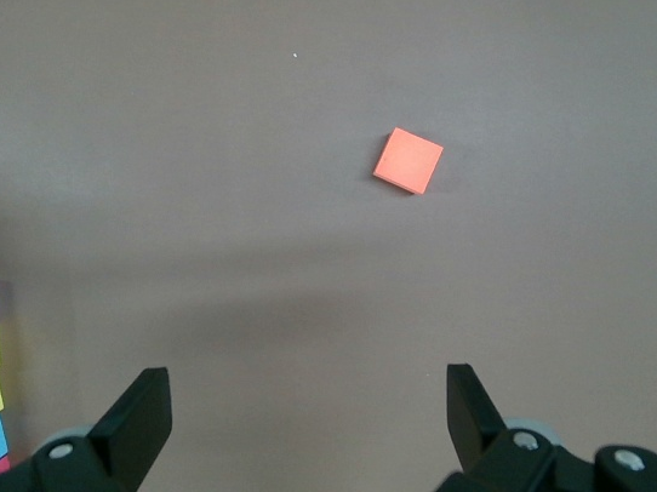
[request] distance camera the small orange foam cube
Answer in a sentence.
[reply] The small orange foam cube appears at a camera distance of 21.7 in.
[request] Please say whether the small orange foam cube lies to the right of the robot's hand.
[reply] yes
